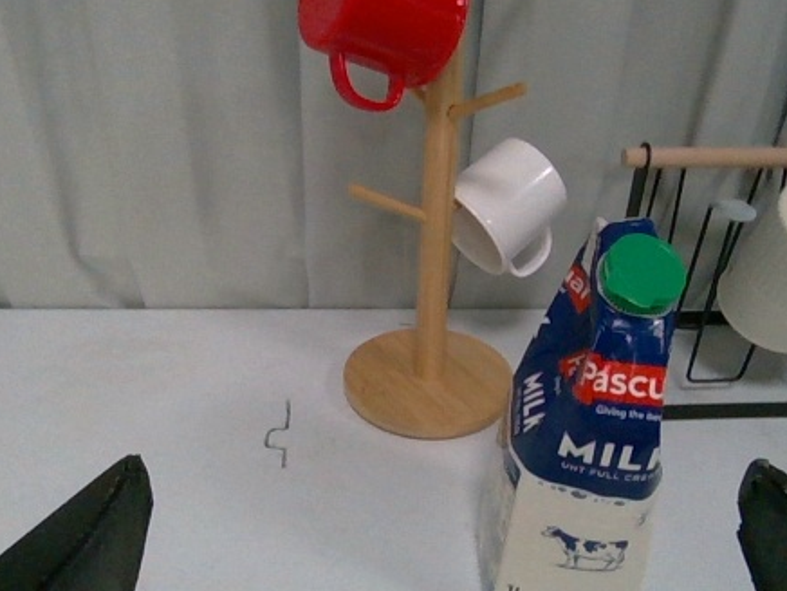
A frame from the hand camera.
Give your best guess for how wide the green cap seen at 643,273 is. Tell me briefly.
Somewhere near 3.2 centimeters.
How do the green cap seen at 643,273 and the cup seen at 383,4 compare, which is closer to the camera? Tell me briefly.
Looks like the green cap.
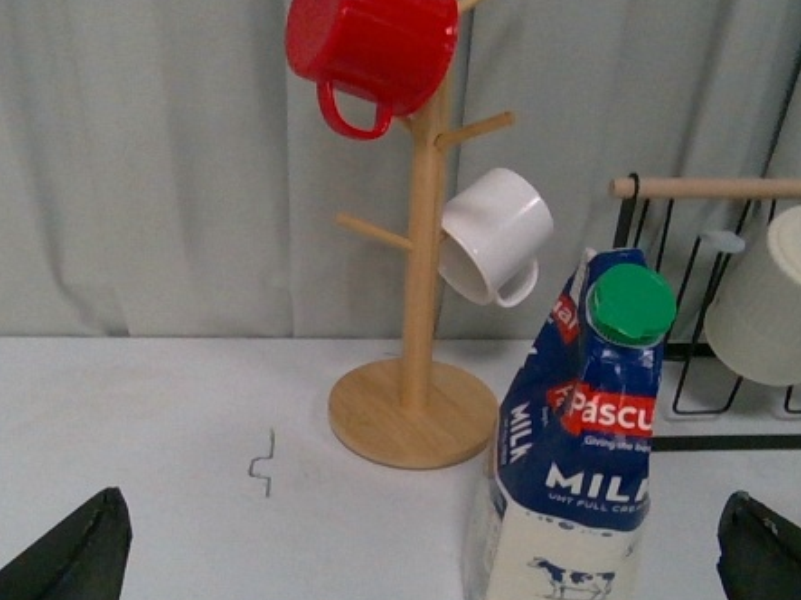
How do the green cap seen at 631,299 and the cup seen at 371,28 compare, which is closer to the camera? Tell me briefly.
Looks like the green cap.
